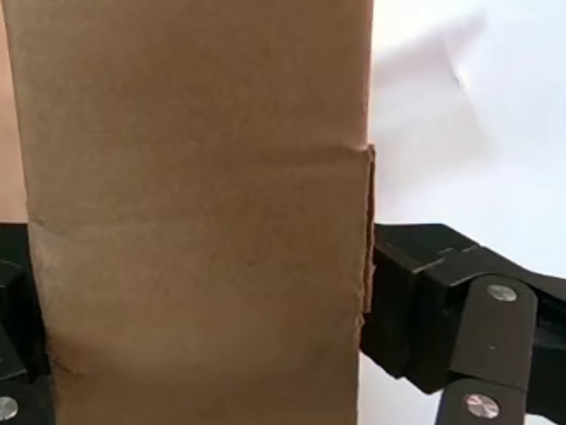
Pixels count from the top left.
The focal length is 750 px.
Give me the depth of point (553, 260).

56.4 cm.

What's the distance to point (539, 97) from the camera position?

Around 55.2 cm.

Could you estimate how far point (563, 255) is from the camera?

Estimated at 56.5 cm.

i need the depth for point (386, 57)

I'd estimate 54.3 cm.

Calculate the distance from point (504, 109) to point (539, 97).

About 2.4 cm apart.

How far is point (504, 109) from where the picture was taken?

That's 55.2 cm.

